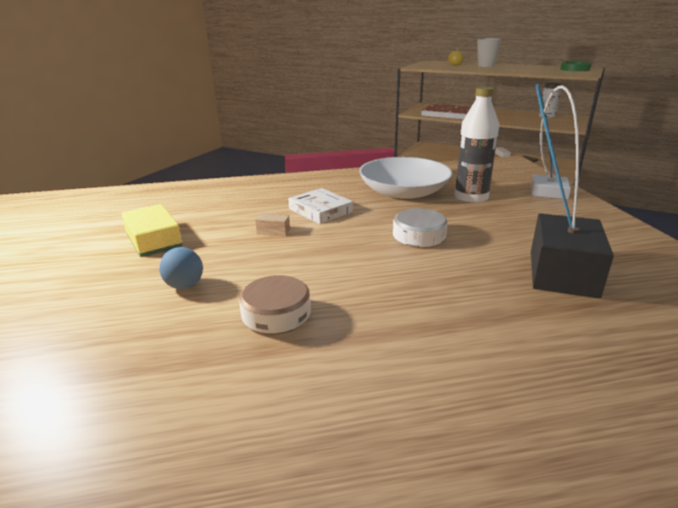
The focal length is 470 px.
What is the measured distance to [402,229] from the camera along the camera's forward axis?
0.73 m

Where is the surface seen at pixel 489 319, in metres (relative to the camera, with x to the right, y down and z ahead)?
(0.182, 0.080, 0.571)

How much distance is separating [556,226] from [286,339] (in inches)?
15.62

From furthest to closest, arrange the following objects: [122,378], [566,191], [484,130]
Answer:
[566,191]
[484,130]
[122,378]

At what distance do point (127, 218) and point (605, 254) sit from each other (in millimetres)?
691

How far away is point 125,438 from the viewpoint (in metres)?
0.42

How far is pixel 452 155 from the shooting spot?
6.569 feet

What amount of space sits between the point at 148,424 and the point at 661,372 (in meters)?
0.51

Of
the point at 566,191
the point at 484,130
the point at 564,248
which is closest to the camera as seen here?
the point at 564,248

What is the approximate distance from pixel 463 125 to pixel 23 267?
759 mm

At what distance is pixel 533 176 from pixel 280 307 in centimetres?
65.5

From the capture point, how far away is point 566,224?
649 millimetres

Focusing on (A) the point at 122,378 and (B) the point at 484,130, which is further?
(B) the point at 484,130

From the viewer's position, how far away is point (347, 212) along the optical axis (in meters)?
0.86

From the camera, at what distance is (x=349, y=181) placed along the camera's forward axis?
1013mm

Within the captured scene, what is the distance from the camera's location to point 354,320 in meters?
0.57

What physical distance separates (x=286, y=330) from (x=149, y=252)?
1.005ft

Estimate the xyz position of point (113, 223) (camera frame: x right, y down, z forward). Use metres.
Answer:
(-0.401, -0.053, 0.837)

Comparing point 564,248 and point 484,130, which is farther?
point 484,130

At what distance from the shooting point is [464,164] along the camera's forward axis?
87.9cm

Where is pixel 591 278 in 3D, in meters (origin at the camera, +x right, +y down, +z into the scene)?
(0.320, 0.031, 0.595)

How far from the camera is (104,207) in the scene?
904 millimetres
